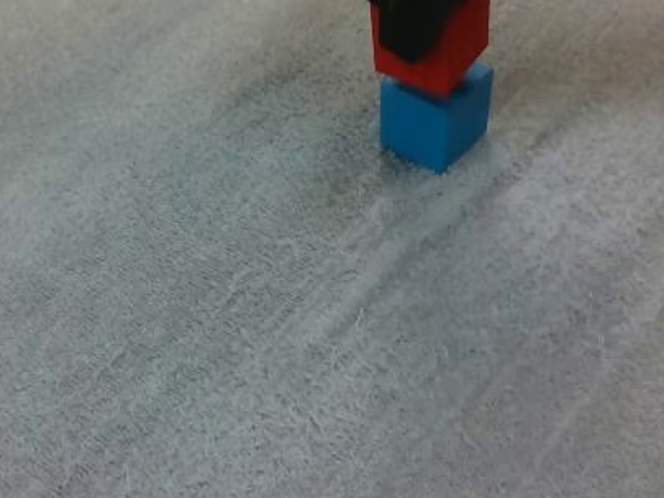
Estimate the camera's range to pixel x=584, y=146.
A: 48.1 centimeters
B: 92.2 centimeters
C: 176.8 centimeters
A

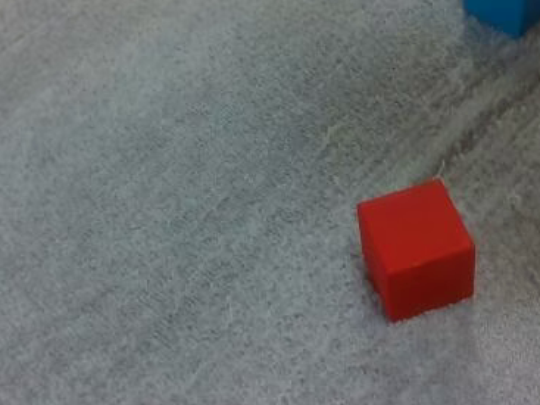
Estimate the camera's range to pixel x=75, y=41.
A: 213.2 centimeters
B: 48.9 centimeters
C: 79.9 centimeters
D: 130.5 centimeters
B

